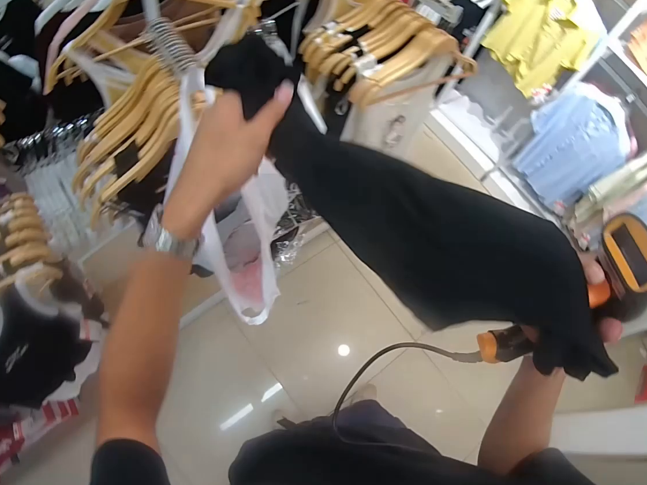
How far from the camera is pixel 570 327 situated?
19.5 centimetres

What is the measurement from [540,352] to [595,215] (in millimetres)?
1520

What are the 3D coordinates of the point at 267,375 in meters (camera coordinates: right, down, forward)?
(-0.233, 0.520, 1.322)

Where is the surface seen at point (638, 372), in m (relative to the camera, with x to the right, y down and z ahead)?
(1.802, 0.728, 1.330)

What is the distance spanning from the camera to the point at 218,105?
0.27 metres

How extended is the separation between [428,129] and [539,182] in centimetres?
69.1

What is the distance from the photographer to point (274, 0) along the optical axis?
720mm

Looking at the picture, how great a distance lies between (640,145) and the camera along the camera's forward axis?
1.05 m

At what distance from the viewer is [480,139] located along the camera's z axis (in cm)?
173.2

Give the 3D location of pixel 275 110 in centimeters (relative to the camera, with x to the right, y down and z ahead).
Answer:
(-4.4, -11.6, 29.5)

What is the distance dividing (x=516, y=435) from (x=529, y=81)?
1.50 metres

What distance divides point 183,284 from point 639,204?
164.5cm

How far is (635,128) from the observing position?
104.5 centimetres

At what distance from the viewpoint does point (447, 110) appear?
180.2 cm

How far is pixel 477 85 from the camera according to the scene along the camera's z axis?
1779 millimetres

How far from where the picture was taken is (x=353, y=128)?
0.82 metres
